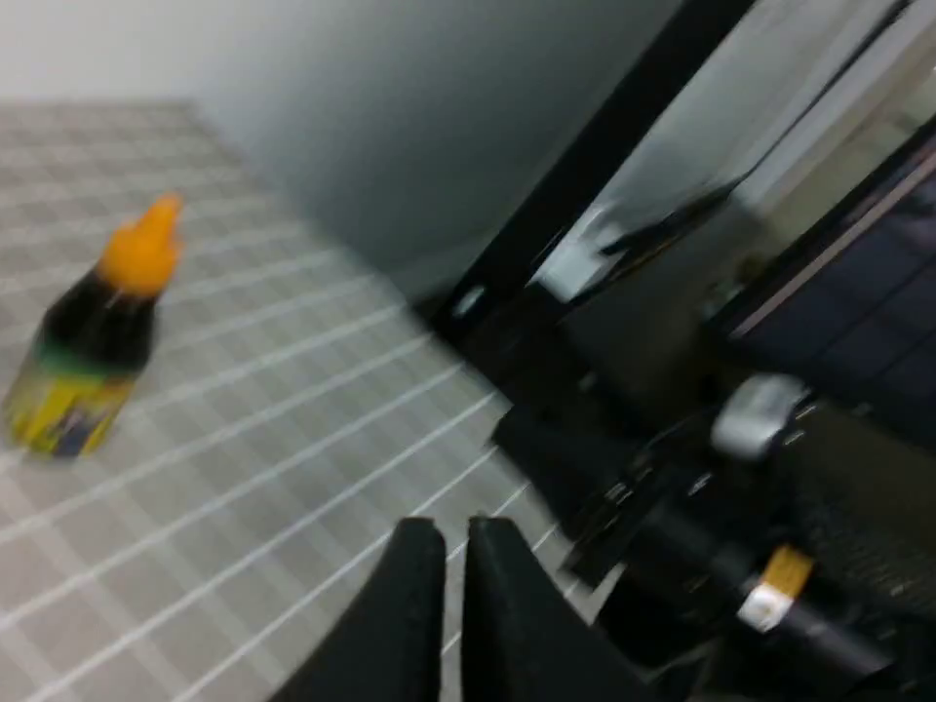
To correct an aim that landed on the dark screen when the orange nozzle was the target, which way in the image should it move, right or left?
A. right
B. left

B.

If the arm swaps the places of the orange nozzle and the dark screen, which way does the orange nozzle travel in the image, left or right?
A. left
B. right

B.

